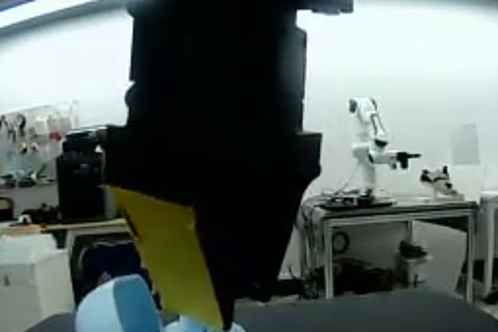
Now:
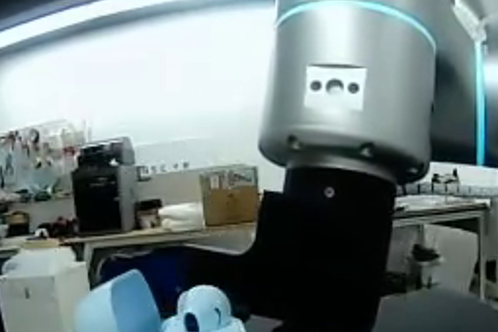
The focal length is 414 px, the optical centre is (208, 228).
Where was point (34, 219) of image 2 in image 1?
[17, 205]
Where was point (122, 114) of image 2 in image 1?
[109, 100]
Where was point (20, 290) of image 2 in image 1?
[0, 276]
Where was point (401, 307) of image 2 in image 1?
[389, 305]
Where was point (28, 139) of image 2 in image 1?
[14, 124]
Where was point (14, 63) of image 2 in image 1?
[3, 47]
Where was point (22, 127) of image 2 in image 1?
[9, 112]
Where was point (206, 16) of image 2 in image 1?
hidden
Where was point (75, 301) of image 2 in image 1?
[55, 289]
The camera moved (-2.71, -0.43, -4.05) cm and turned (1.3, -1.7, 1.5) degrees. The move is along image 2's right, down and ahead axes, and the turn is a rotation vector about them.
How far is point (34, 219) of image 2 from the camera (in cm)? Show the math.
Match in image 1: (17, 205)
Lens distortion: too large to triangulate
Estimated depth ≈ 336.9 cm
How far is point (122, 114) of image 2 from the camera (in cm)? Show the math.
Match in image 1: (109, 100)
Lens distortion: too large to triangulate
Estimated depth ≈ 323.6 cm
